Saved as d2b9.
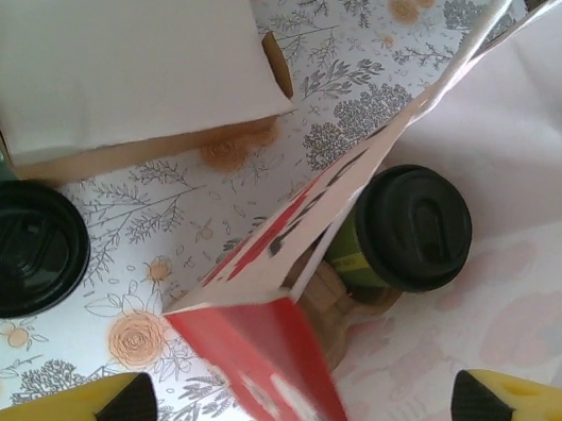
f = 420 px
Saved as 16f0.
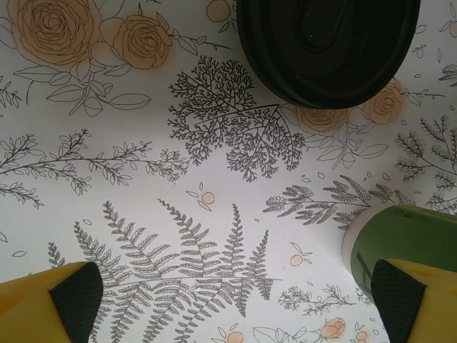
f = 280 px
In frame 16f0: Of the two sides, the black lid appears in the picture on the right.
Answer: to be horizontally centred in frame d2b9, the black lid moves right.
